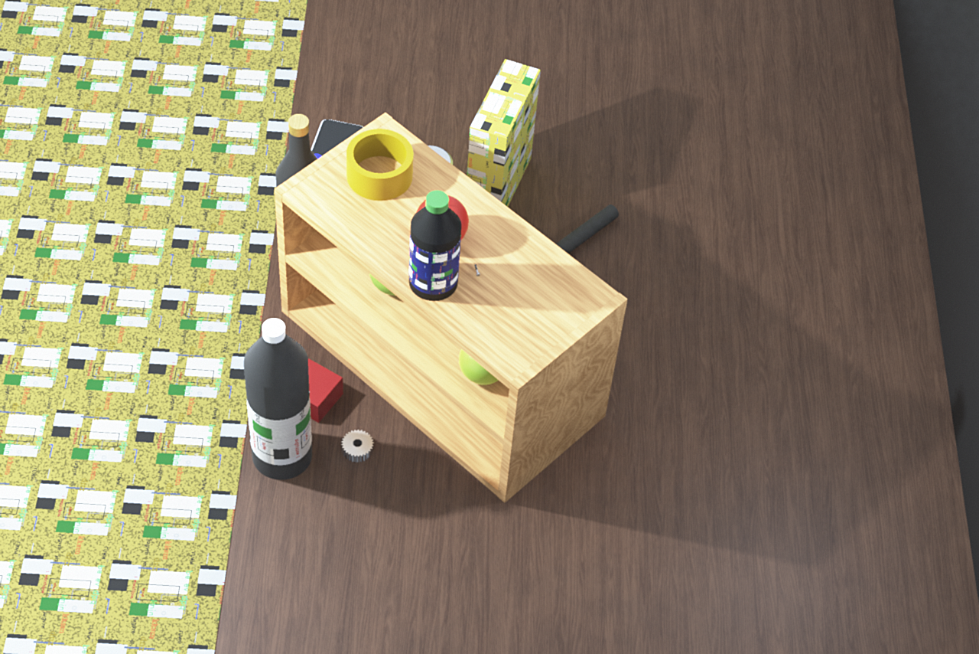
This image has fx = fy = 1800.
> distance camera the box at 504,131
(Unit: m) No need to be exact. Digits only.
2.8
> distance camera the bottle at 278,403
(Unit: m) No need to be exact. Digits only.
2.5
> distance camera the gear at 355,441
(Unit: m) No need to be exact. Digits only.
2.6
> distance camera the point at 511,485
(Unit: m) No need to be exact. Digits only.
2.6
